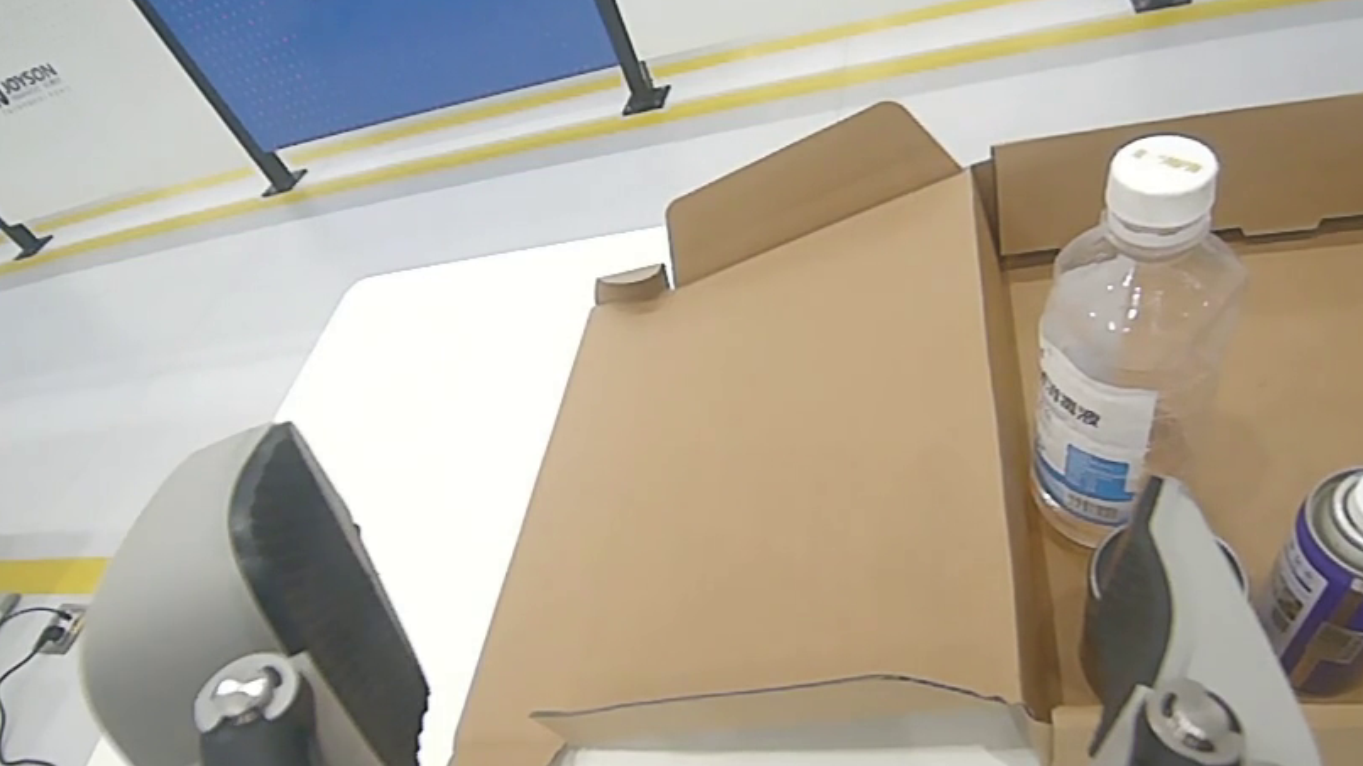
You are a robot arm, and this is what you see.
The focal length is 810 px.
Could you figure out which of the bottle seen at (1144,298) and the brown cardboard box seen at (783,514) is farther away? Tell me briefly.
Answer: The brown cardboard box is further.
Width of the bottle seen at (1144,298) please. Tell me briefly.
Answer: I'd say 2.3 inches.
